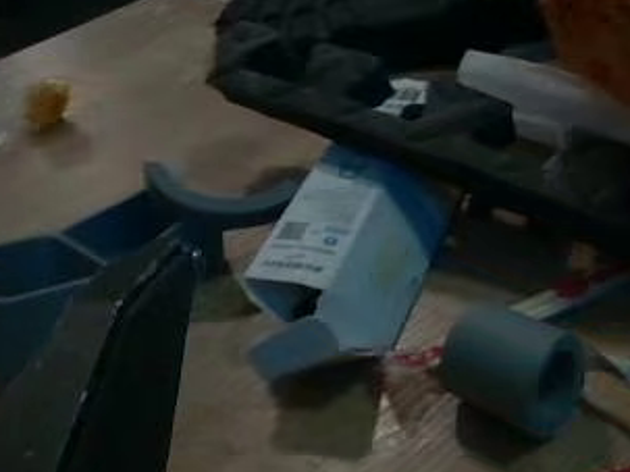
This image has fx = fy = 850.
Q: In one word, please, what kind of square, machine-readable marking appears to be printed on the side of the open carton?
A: Barcode
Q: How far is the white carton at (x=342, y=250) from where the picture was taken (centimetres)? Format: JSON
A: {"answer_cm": 28.2}
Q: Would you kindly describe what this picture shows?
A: It shows a dimly lit, cluttered brown surface with various objects scattered across it, seen from beside a dark gripper finger.
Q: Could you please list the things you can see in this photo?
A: There is an open box, a grey cylinder with a hole in it, a dark bumpy object, a blue compartmented item, a small yellowish lump and a dark gripper finger.
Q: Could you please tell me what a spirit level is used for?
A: A spirit level is used to check whether a surface is perfectly horizontal or vertical.
